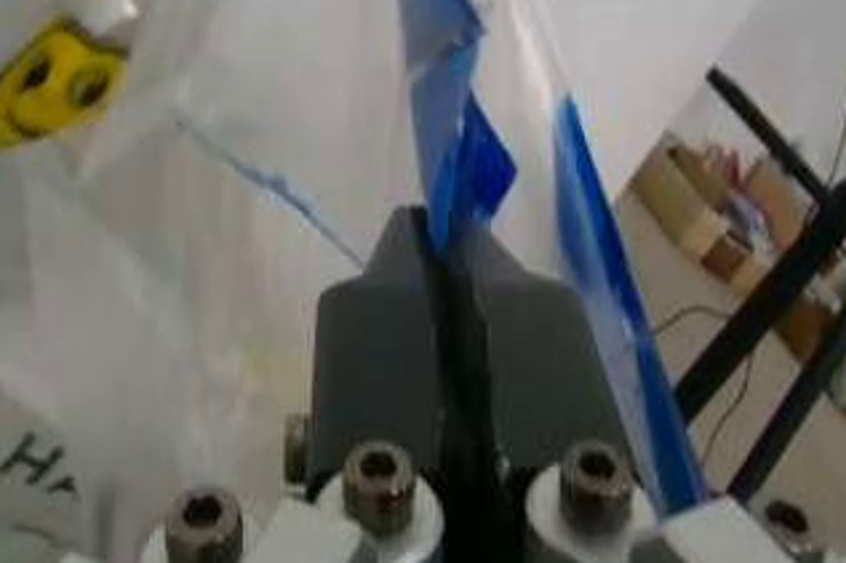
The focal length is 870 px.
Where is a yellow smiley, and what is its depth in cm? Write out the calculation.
Location: (57, 86)
Opposite edges: (11, 62), (78, 123)
Size in the image = √((78 − 11)² + (123 − 62)²) = 91 px
True size ≈ 4.6 cm
Distance = focal length × true size ÷ size in the image = 870 × 4.6 ÷ 91 = 44.0 cm
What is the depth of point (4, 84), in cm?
41.7
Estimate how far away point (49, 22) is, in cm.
42.3
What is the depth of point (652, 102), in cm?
72.2
